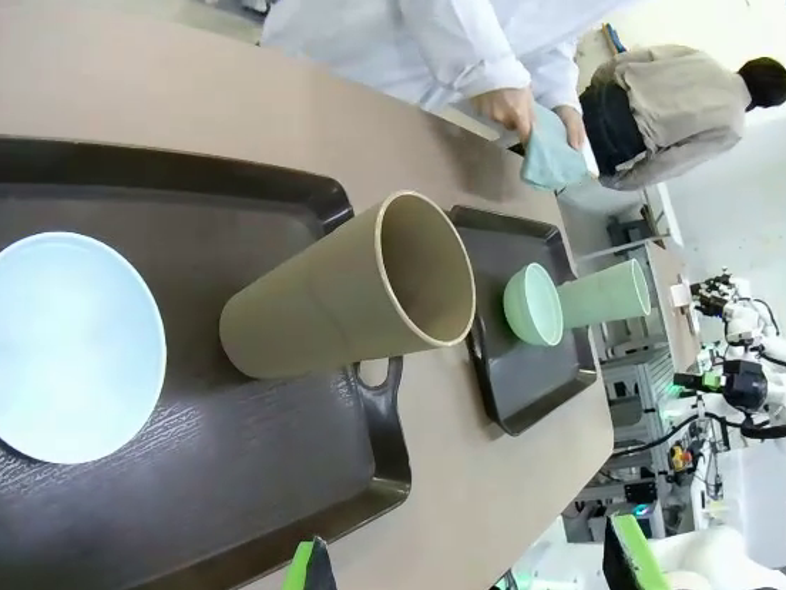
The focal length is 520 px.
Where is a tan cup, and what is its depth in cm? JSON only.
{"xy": [383, 288], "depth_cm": 25.4}
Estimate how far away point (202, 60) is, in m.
0.377
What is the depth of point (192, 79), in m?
0.366
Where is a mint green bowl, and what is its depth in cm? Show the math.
Pixel: (533, 309)
Endpoints: (522, 268), (542, 345)
Span in pixels = sqrt((542 - 522)**2 + (345 - 268)**2) = 80 px
Actual span ~ 10.7 cm
Depth = focal length * actual span / span in pixels = 520 * 10.7 / 80 = 69.5 cm
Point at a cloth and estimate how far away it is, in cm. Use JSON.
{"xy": [546, 148], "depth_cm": 69.4}
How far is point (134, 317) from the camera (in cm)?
24.9
